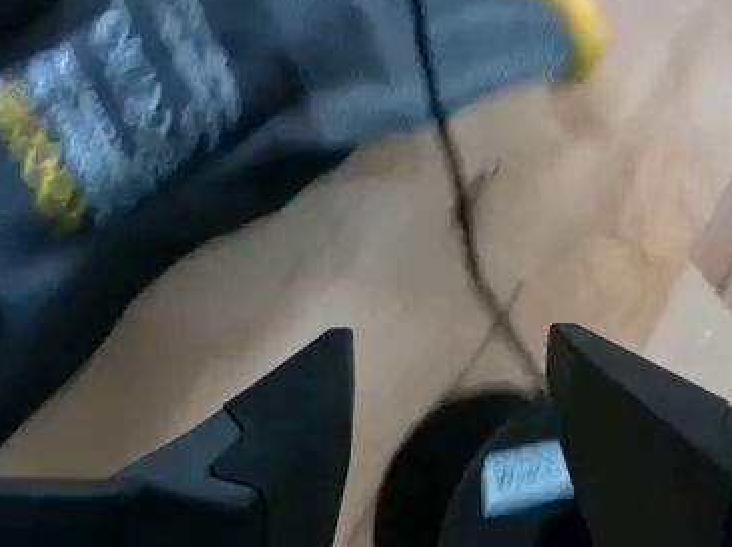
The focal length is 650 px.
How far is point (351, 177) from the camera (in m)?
0.159
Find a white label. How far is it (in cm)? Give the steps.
Location: (492, 473)
Edge pixels: (515, 447), (529, 508)
Apparent span = √((529 − 515)² + (508 − 447)²) = 63 px
True span ≈ 1.6 cm
Distance from the camera = focal length × true span / apparent span = 650 × 1.6 / 63 = 16.5 cm
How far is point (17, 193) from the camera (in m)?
0.111
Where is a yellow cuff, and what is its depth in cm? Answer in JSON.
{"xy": [584, 25], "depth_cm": 12.4}
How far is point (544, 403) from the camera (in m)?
0.174
